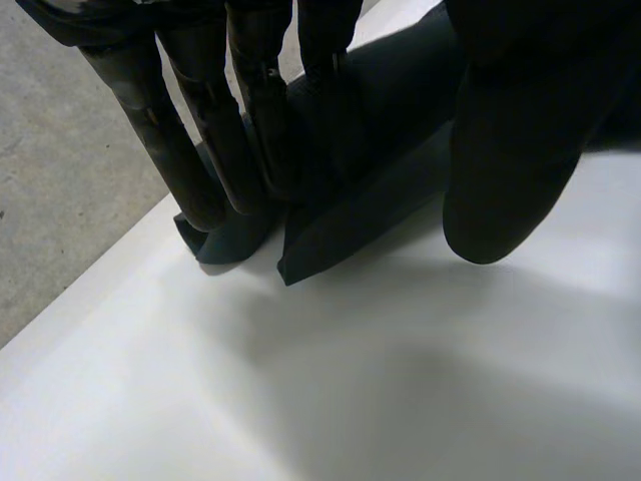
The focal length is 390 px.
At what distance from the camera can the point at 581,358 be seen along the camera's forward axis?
15.4 centimetres

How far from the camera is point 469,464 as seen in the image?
0.464ft

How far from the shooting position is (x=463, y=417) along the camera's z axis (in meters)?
0.15

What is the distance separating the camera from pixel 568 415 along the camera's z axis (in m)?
0.14

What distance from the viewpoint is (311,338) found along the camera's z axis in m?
0.21

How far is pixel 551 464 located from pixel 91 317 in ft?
1.15

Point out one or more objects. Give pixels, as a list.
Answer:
- folded hem (341,225)

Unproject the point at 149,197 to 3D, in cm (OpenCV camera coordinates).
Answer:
(-22.1, -5.9, 50.4)

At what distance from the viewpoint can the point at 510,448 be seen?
0.14 m

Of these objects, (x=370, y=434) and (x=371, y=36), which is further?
(x=371, y=36)

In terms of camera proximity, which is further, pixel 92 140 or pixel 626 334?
pixel 92 140

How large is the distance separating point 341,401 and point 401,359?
34 mm

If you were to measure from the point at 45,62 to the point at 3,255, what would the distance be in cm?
21.4

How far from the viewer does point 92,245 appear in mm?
468

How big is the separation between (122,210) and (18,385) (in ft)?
0.76

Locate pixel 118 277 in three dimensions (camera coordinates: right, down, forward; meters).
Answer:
(-0.198, 0.033, 0.383)

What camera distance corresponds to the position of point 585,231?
0.20 metres

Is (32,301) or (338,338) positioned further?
(32,301)
